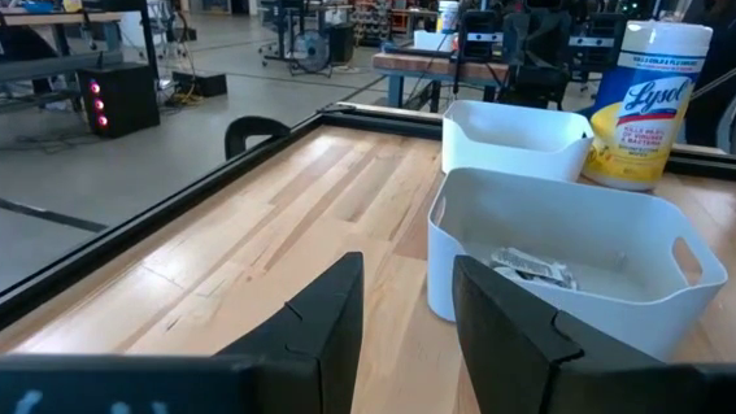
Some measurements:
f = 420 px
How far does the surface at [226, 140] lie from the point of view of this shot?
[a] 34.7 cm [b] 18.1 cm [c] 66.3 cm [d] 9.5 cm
c
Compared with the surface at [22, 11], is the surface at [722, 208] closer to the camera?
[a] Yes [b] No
a
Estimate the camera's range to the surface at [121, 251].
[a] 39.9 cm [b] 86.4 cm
a
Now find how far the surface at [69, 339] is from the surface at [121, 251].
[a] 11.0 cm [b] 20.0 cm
a
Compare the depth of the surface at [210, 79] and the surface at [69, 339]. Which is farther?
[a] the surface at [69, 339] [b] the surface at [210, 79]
b
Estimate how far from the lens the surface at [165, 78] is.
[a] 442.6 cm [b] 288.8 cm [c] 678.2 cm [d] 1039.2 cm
a
